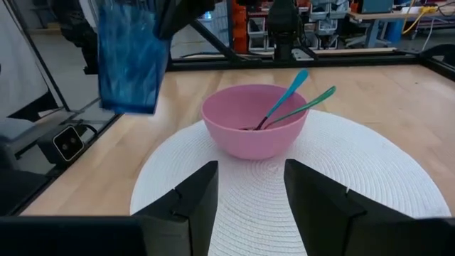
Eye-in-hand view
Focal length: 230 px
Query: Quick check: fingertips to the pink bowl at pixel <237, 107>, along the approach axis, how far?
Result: roughly 27.5 cm
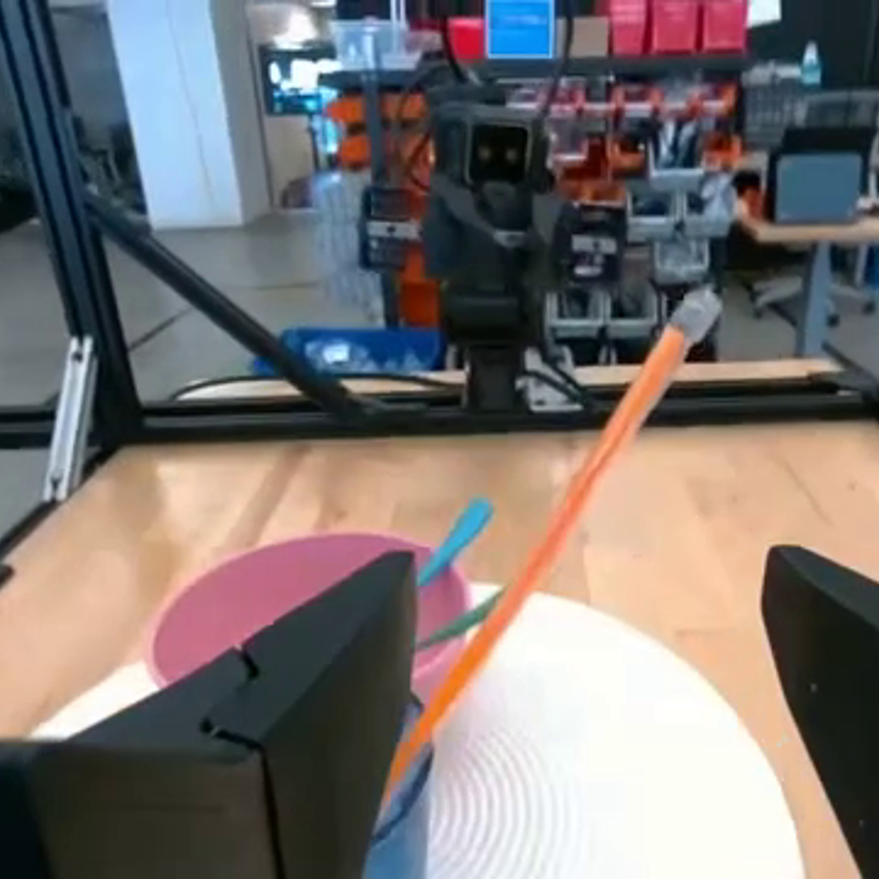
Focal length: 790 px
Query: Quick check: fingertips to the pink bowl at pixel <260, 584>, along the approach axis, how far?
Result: roughly 27.4 cm
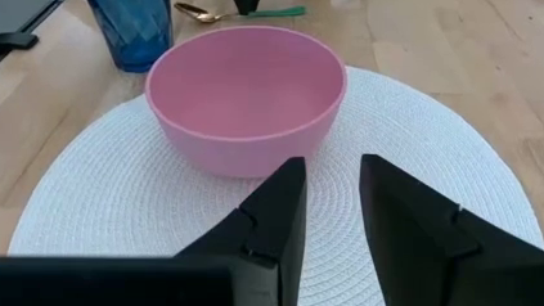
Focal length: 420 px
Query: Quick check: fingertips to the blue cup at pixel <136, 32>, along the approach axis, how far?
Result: roughly 31.9 cm
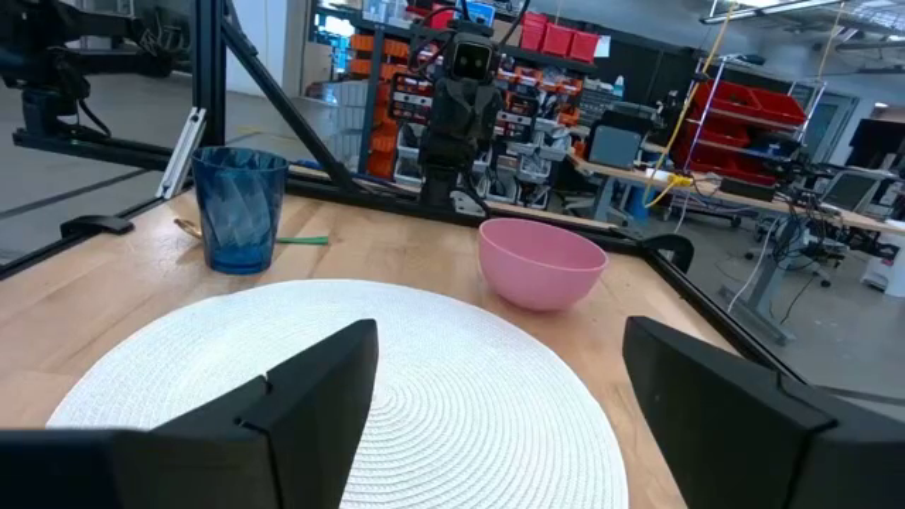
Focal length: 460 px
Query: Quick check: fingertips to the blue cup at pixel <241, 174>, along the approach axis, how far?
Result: roughly 32.9 cm
